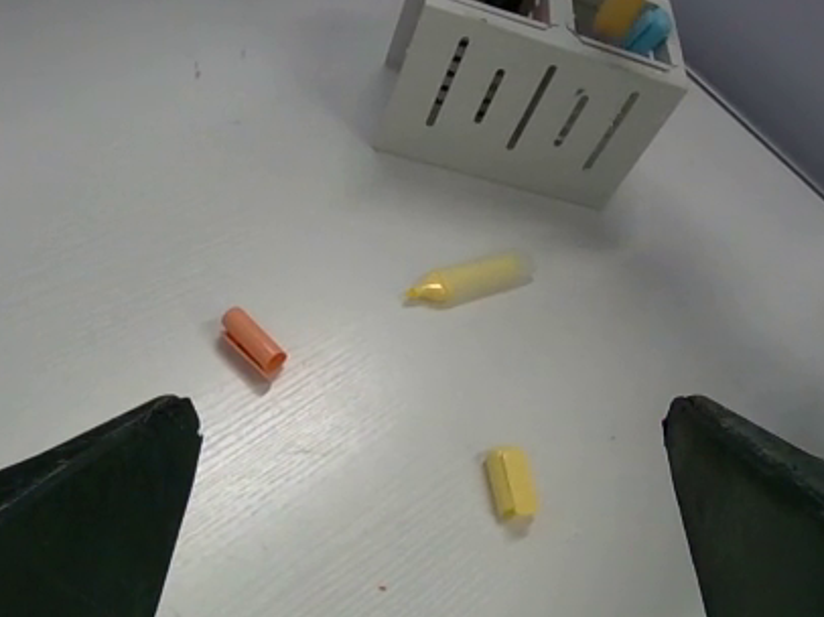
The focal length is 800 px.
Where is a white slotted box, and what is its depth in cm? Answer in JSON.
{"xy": [506, 98], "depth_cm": 54.4}
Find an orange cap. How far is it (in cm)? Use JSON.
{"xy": [254, 344], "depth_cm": 44.0}
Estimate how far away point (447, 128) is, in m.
0.57
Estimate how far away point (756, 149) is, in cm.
77.1
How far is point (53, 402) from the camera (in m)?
0.40
